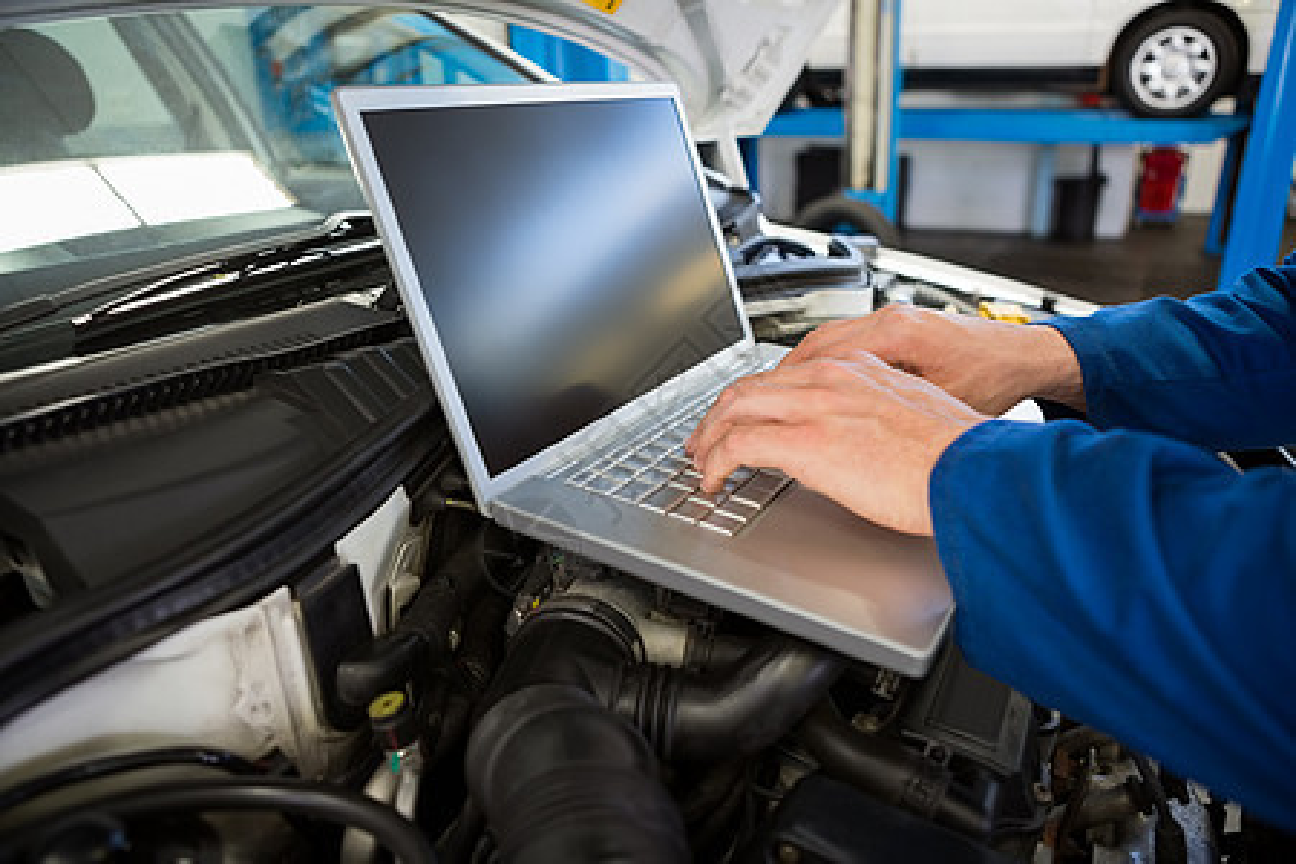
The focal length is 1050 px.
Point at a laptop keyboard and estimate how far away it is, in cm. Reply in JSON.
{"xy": [678, 479], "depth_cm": 57.5}
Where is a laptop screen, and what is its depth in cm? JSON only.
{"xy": [557, 257], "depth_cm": 61.3}
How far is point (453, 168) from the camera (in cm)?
56.3
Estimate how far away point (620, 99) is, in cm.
69.7
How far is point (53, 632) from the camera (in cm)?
39.0
